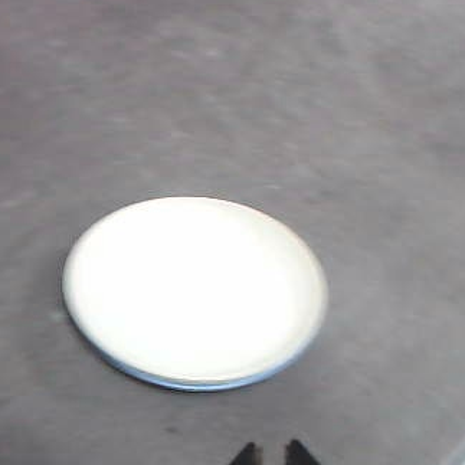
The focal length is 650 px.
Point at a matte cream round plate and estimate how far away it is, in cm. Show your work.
Pixel: (197, 292)
Edge pixels: (64, 293), (326, 293)
Span in pixels = 326 - 64 = 262 px
Physical span ≈ 21.4 cm
Distance from the camera = focal length * physical span / span in pixels = 650 * 21.4 / 262 = 53.1 cm
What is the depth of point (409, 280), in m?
0.60
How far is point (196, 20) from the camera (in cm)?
81.7
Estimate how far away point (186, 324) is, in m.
0.53
